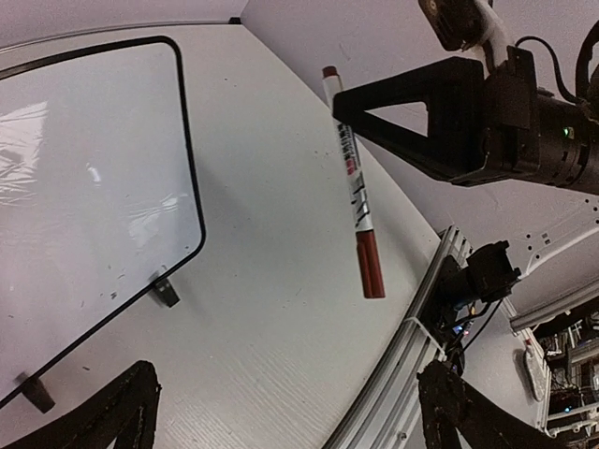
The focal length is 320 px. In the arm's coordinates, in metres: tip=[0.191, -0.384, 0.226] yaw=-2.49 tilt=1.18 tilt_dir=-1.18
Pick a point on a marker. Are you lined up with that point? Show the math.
Marker: at (369, 261)
Where the gripper would land if lowered straight down: (164, 402)
Offset right in the picture ≈ 0.059 m
Offset up in the picture ≈ 0.069 m
Picture right, in the arm's axes = (cos(yaw), sin(yaw)) = (cos(-2.49), sin(-2.49)) = (-0.795, -0.606)
Picture up, in the arm's axes = (-sin(yaw), cos(yaw)) = (0.606, -0.795)
Move = offset right * picture right + offset up * picture up = 0.059 * (-0.795, -0.606) + 0.069 * (0.606, -0.795) = (-0.005, -0.091) m
Target = tip + move = (0.191, -0.384) + (-0.005, -0.091) = (0.186, -0.475) m
Distance to move = sqrt((-0.005)^2 + (-0.091)^2) = 0.091 m
Lined up (within 0.02 m)? 0.091 >= 0.02, so no
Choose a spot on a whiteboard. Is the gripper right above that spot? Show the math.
Whiteboard: at (100, 215)
Where the gripper would land if lowered straight down: (164, 402)
Offset right in the picture ≈ -0.091 m
Offset up in the picture ≈ 0.113 m
Picture right, in the arm's axes = (cos(yaw), sin(yaw)) = (cos(-2.49), sin(-2.49)) = (-0.795, -0.606)
Picture up, in the arm's axes = (-sin(yaw), cos(yaw)) = (0.606, -0.795)
Move = offset right * picture right + offset up * picture up = -0.091 * (-0.795, -0.606) + 0.113 * (0.606, -0.795) = (0.141, -0.035) m
Target = tip + move = (0.191, -0.384) + (0.141, -0.035) = (0.332, -0.419) m
Distance to move = sqrt(0.141^2 + (-0.035)^2) = 0.145 m
Lined up (within 0.02 m)? 0.145 >= 0.02, so no
